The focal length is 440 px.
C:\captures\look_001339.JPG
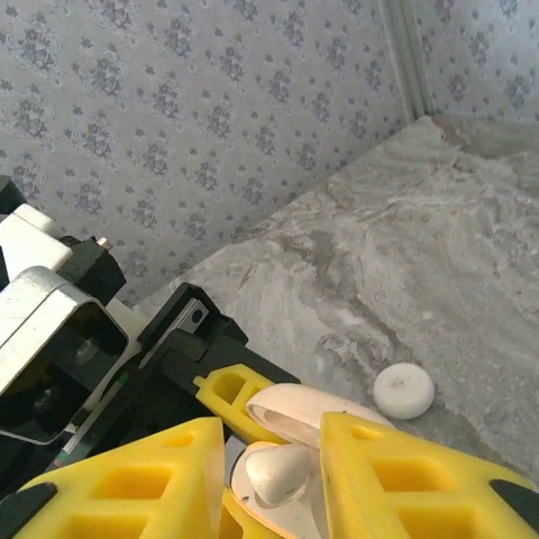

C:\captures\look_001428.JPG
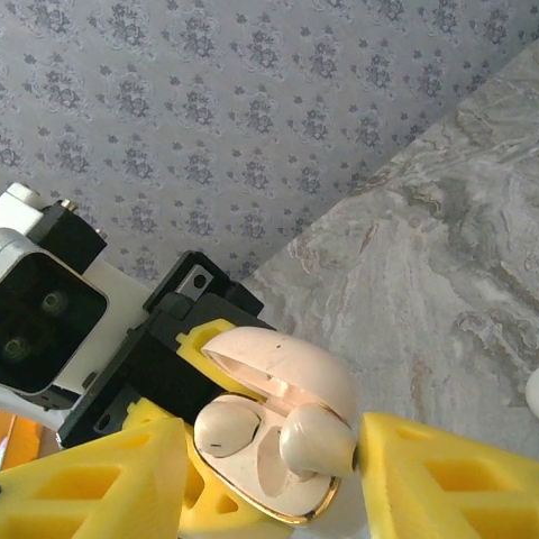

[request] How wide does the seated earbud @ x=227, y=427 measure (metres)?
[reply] 0.016 m
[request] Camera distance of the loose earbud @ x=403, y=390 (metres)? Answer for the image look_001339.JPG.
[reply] 0.357 m
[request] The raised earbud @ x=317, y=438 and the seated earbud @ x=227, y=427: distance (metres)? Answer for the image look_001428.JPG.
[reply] 0.028 m
